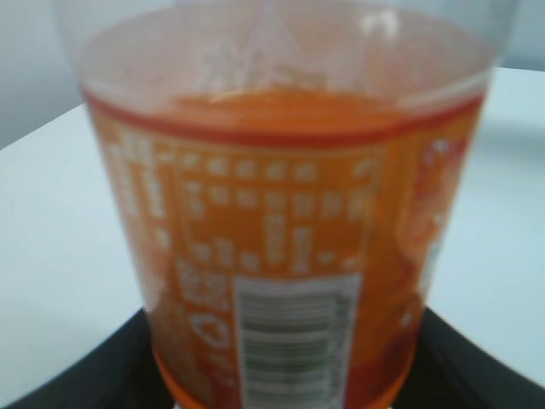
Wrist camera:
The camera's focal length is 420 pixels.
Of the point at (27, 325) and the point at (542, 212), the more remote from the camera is the point at (542, 212).
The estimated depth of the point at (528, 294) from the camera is 9 inches.
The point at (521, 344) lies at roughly 8 inches from the camera.
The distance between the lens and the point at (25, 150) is 15 inches.
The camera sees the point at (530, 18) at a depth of 19 inches.
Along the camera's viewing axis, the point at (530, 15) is 19 inches out.
